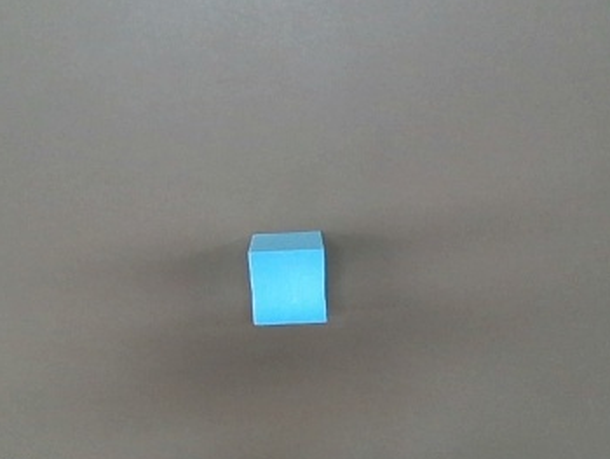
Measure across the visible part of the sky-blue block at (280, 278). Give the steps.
True size ≈ 5.8 cm
Edges: (250, 279), (324, 277)
Size in pixels = √((324 - 250)² + (279 - 277)²) = 74 px
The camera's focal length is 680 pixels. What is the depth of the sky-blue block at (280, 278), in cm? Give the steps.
Depth = focal length × true size / size in pixels = 680 × 5.8 / 74 = 53.3 cm
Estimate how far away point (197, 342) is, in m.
0.61
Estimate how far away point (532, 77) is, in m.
0.55
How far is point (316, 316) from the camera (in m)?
0.54
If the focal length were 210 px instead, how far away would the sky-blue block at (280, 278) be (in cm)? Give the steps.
Depth = focal length × true size / size in pixels = 210 × 5.8 / 74 = 16.5 cm
